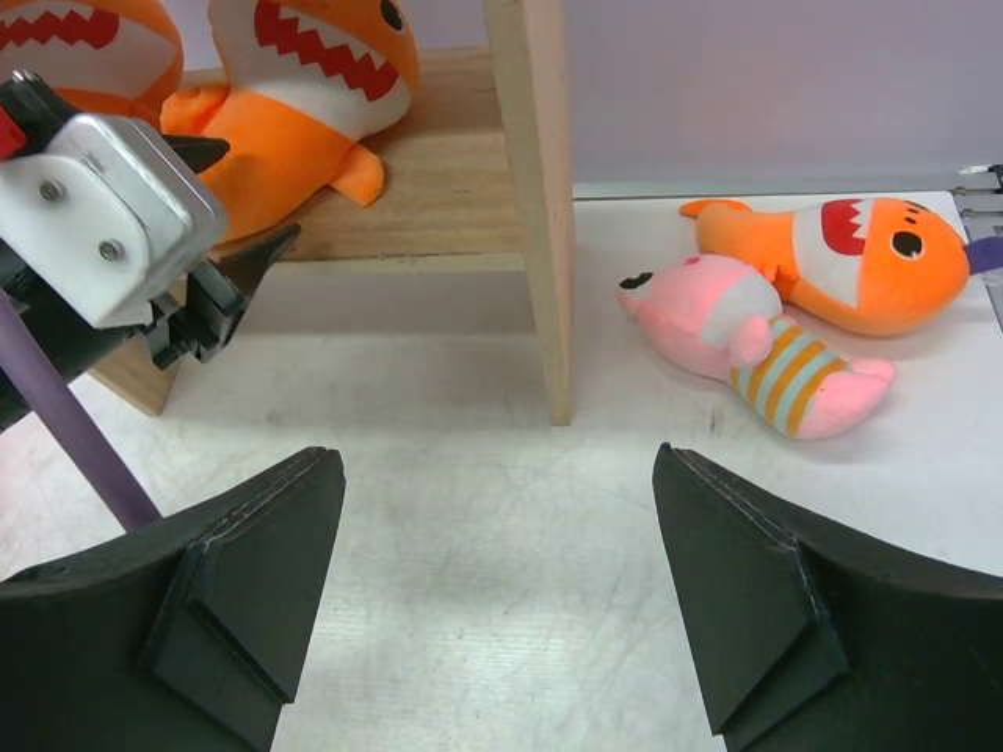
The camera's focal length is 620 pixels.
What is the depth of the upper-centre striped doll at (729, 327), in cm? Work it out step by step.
True size ≈ 18.1 cm
Edges: (653, 274), (861, 419)
Size in the image = √((861 − 653)² + (419 − 274)²) = 254 px
Distance from the camera = focal length × true size / size in the image = 620 × 18.1 / 254 = 44.2 cm
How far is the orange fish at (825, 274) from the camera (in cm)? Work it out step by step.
True size ≈ 8.9 cm
Edges: (825, 204), (825, 318)
Size in the image = 318 − 204 = 114 px
Distance from the camera = focal length × true size / size in the image = 620 × 8.9 / 114 = 48.4 cm
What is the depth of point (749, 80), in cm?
54.3
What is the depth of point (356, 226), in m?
0.363
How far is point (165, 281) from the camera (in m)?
0.184
